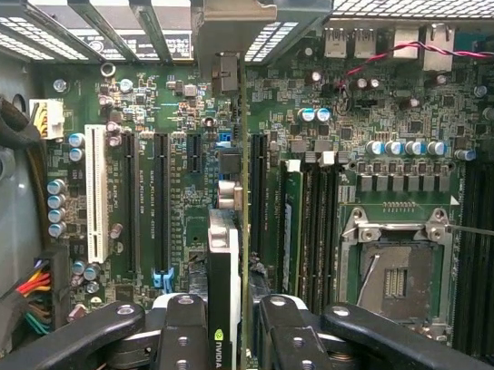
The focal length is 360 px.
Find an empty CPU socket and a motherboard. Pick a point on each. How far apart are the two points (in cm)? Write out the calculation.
Empty CPU socket: at (395, 277), depth ~ 24.0 cm
Motherboard: at (190, 121), depth ~ 22.9 cm
Offset across the image ~ 17.3 cm
Depth offset = 24.0 - 22.9 = 1.1 cm
Total distance = sqrt(offset across the image**2 + depth offset**2) = sqrt(17.3**2 + 1.1**2) = 17.3 cm
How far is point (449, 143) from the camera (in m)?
0.234
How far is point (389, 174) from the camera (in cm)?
23.4
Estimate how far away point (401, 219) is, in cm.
23.8
